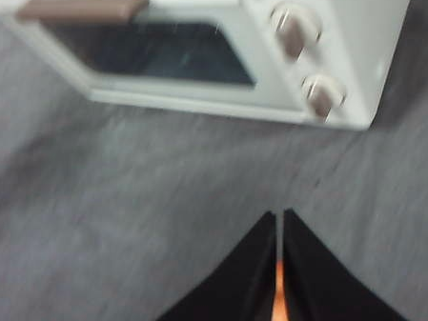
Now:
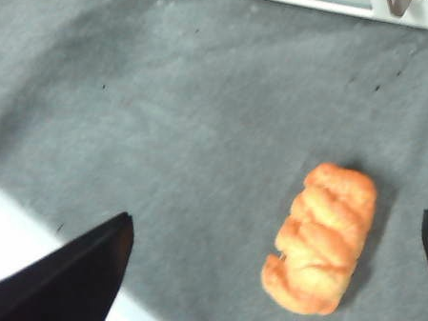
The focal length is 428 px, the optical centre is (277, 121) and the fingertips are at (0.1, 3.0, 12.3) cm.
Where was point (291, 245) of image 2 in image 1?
out of view
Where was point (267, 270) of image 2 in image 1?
out of view
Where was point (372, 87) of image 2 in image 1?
[312, 183]
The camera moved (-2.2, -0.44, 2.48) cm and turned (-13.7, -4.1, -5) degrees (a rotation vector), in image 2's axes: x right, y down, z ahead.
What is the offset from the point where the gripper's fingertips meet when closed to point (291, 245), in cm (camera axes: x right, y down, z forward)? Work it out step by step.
In image 1: out of view, so can't triangulate
Estimated depth ≈ 30.1 cm
Right of the camera = (x - centre x) · depth / focal length = (291 - 277) · 30.1 / 428 = 1.0 cm
Down from the camera = (y - centre y) · depth / focal length = (245 - 121) · 30.1 / 428 = 8.7 cm
Offset = (right, down, depth) - fingertips = (1.0, 8.7, 30.1) - (0.1, 3.0, 12.3) = (0.9, 5.7, 17.8) cm
Would the fingertips close on that exact spot? no
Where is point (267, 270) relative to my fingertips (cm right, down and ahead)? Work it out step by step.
In image 1: out of view, so can't triangulate
Estimated depth ≈ 29.9 cm
Right of the camera = (x - centre x) · depth / focal length = (267 - 277) · 29.9 / 428 = -0.7 cm
Down from the camera = (y - centre y) · depth / focal length = (270 - 121) · 29.9 / 428 = 10.4 cm
Offset = (right, down, depth) - fingertips = (-0.7, 10.4, 29.9) - (0.1, 3.0, 12.3) = (-0.8, 7.4, 17.6) cm
Would the fingertips close on that exact spot? no
